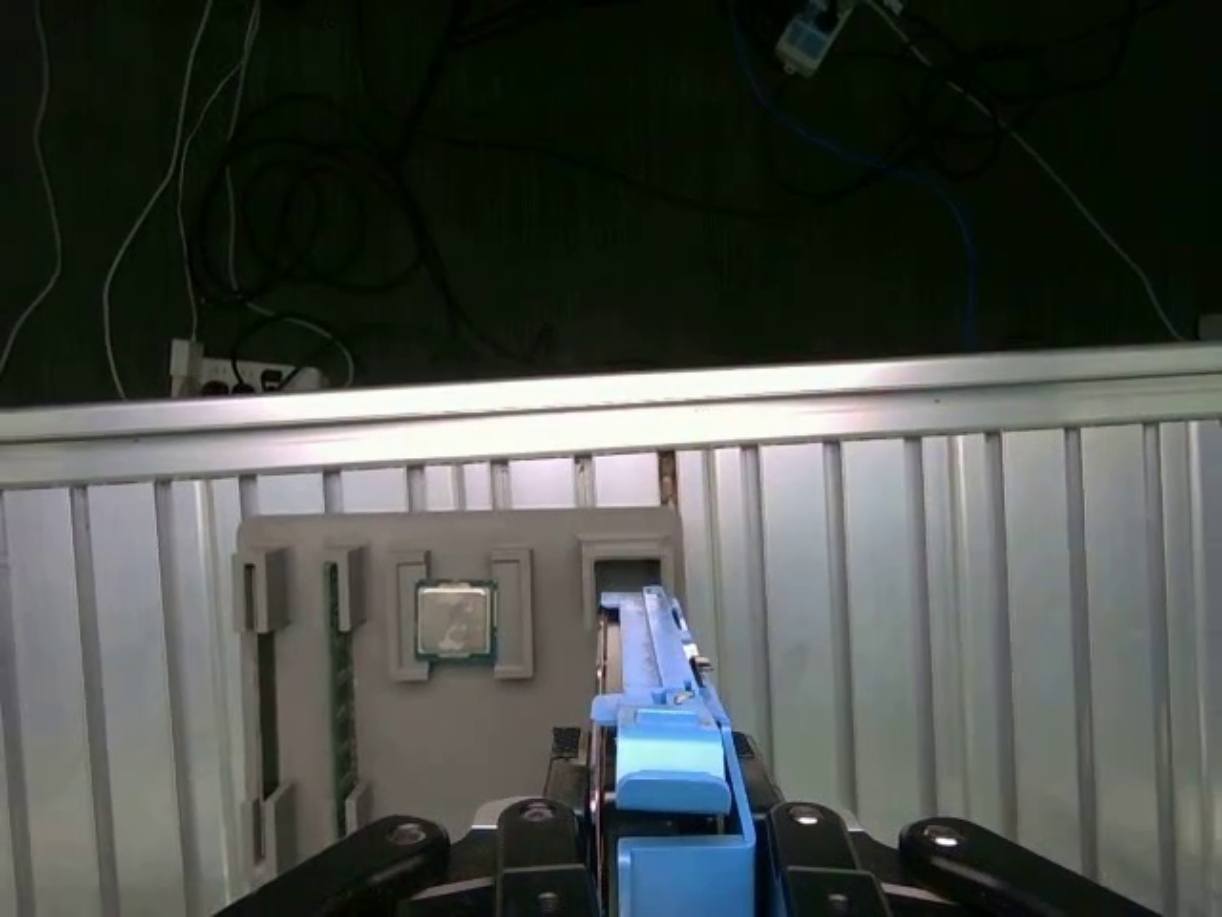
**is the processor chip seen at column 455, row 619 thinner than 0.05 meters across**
Yes.

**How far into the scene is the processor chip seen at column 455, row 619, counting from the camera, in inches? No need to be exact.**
About 13 inches.

